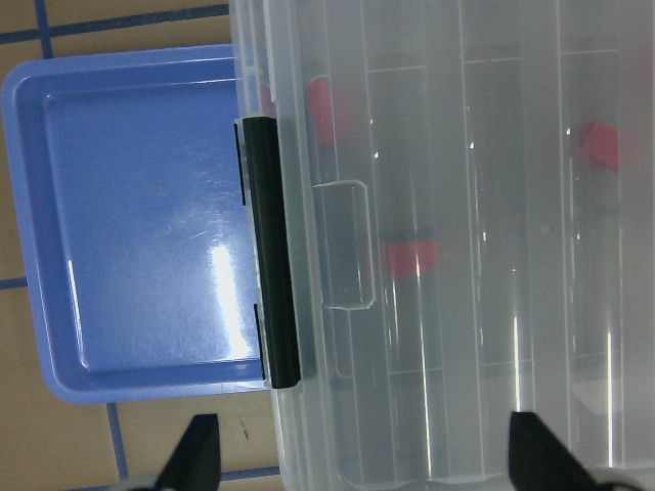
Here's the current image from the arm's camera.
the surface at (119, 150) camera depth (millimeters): 466
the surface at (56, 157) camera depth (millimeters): 467
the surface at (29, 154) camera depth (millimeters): 449
